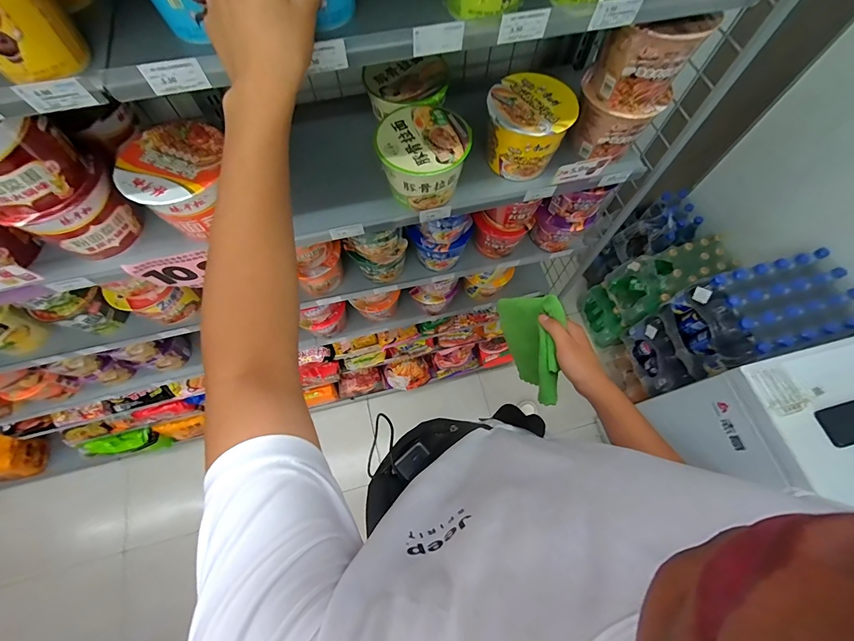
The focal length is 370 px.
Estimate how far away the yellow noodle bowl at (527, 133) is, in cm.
60.2
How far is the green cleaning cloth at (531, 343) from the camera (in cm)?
59.5
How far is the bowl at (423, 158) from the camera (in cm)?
57.8
